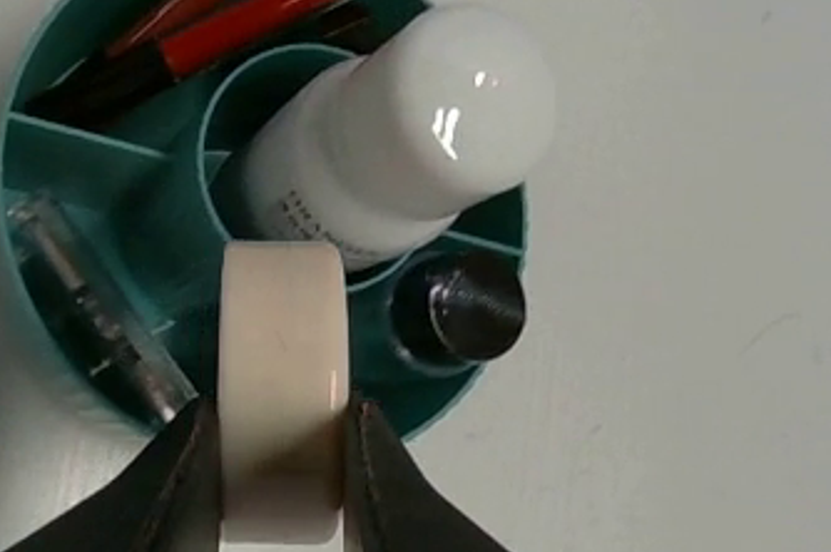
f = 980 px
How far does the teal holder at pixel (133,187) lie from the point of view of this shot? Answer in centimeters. 26.2 cm
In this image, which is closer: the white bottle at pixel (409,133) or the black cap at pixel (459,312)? The white bottle
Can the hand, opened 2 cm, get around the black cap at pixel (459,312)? Nope
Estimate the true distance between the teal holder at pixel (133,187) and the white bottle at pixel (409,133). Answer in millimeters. 110 mm
